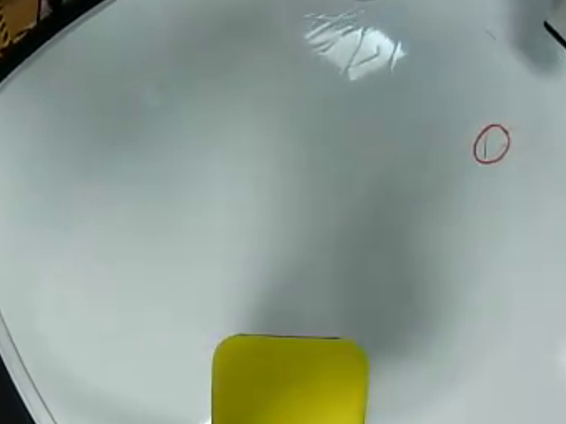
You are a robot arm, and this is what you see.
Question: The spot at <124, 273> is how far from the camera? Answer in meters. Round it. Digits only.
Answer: 0.18

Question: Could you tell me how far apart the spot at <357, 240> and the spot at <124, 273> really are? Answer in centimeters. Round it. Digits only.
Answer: 13

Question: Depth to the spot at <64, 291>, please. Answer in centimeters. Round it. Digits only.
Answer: 18

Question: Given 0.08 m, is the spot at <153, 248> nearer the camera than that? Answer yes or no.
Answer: No.

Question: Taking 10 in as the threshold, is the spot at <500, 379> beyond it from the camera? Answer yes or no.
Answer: No.

